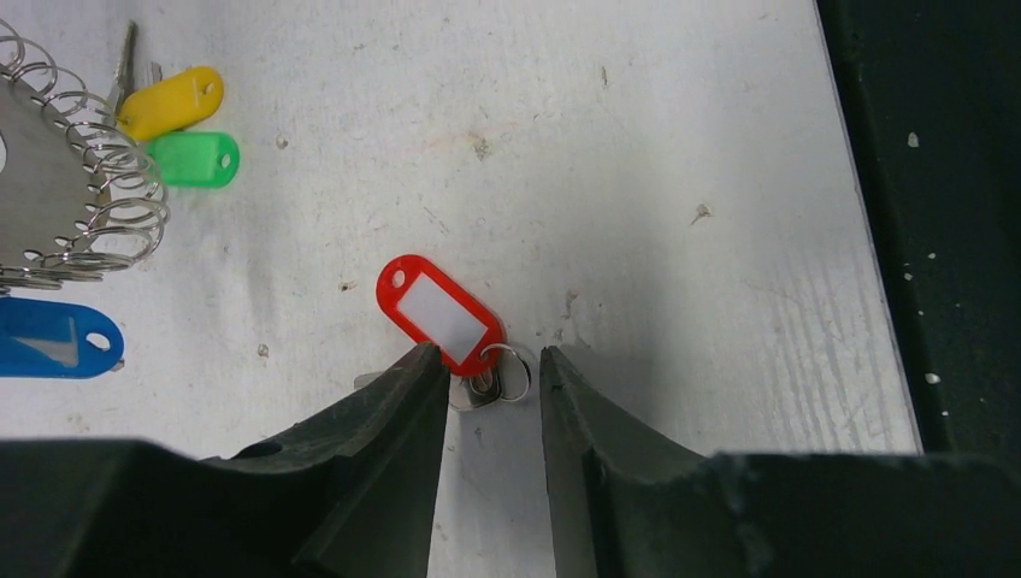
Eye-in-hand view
Width across the green tag at pixel x=196, y=157, please. Report lengths in cm. No need to be exact. Digits only. 2
Next, the distance between the green tag at pixel x=196, y=157 and the red tag at pixel x=434, y=310. Report lengths in cm. No need to be exact. Digits only. 12
